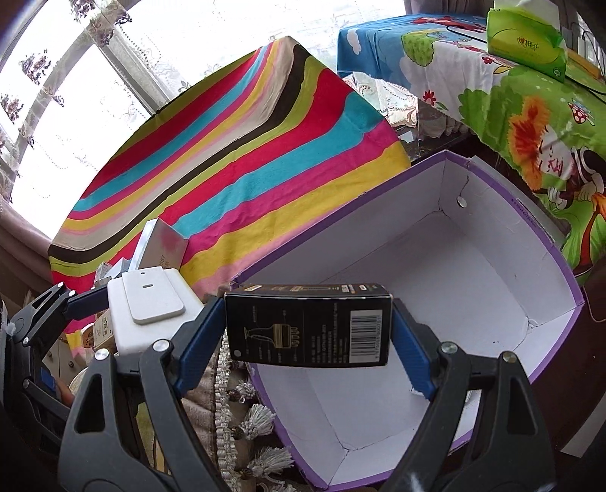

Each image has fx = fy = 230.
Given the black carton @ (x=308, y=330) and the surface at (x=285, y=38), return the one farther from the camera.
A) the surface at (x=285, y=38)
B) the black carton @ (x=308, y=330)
A
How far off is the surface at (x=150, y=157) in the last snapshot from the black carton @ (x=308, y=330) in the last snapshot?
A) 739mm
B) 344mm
A
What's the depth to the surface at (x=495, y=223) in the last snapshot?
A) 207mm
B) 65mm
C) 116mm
A
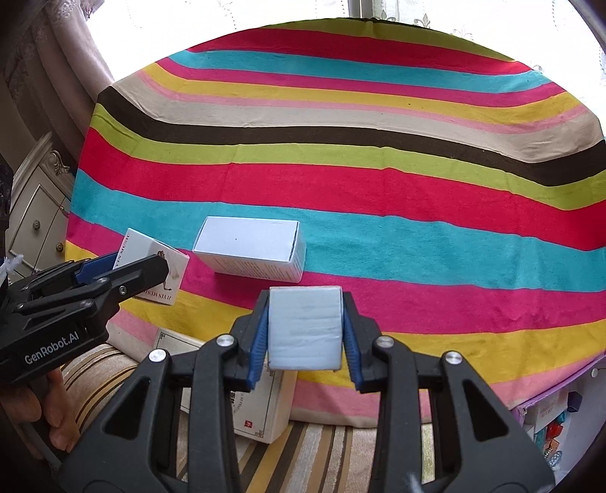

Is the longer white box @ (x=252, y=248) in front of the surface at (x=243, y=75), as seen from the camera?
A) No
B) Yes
B
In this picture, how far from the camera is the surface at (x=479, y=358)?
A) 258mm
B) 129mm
B
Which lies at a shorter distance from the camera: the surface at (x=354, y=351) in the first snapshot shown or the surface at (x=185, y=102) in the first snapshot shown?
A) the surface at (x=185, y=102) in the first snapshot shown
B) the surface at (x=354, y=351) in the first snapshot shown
B
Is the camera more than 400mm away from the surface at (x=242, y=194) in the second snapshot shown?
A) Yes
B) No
B
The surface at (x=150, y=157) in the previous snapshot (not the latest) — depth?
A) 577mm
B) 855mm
A
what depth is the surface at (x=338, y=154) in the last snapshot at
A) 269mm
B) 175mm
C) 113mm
A
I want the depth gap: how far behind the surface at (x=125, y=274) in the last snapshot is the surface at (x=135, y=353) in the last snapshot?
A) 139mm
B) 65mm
B
